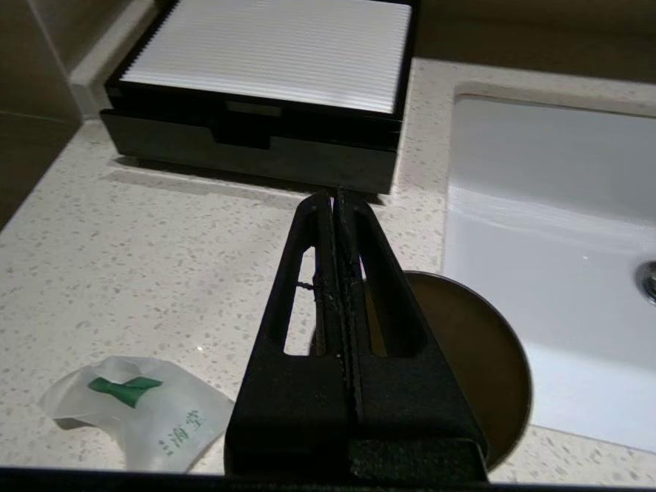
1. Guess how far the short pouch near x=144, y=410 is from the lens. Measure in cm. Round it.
25 centimeters
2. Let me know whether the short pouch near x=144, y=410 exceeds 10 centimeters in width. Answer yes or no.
no
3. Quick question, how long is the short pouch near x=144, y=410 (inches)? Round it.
3 inches
